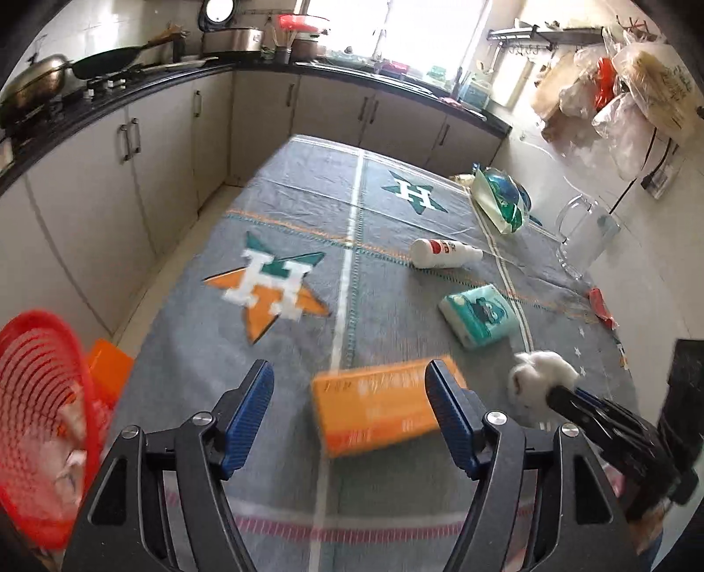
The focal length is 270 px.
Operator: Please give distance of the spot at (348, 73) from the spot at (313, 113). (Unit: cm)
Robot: around 27.4 centimetres
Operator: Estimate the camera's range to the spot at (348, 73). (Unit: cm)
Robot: around 96.9 centimetres
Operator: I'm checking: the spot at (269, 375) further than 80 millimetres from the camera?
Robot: yes
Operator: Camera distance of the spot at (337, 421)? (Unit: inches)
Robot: around 5.3 inches
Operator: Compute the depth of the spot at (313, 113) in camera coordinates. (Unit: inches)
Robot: around 44.4 inches
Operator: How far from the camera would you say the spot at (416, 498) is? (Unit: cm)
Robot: around 13.5 centimetres
